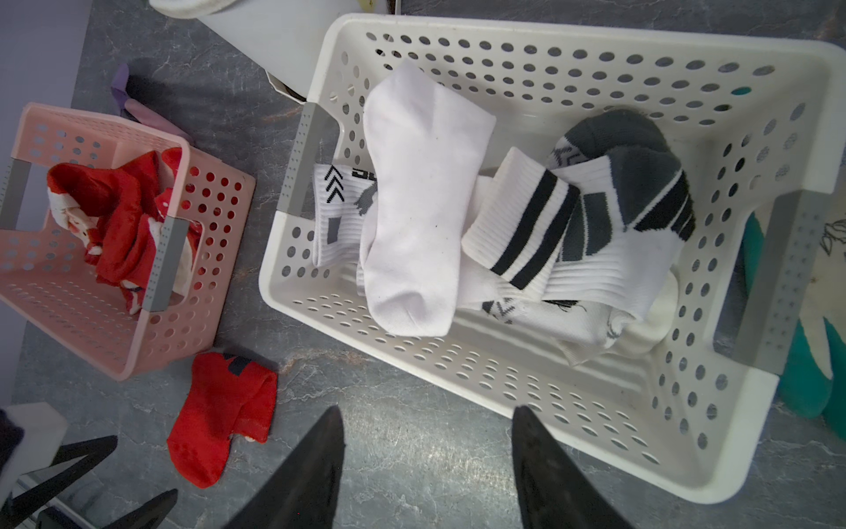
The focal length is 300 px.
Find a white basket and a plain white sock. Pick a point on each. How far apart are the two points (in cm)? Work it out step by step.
White basket: pixel (668, 414), depth ≈ 18.0 cm
Plain white sock: pixel (427, 131), depth ≈ 20.0 cm
Gap in the image plane ≈ 22.3 cm
Depth gap = 20.0 - 18.0 = 2.0 cm
Total distance = √(gap in the image plane² + depth gap²) = √(22.3² + 2.0²) = 22.4 cm
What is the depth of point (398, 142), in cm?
20.0
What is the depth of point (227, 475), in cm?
31.6
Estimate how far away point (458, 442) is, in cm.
25.0
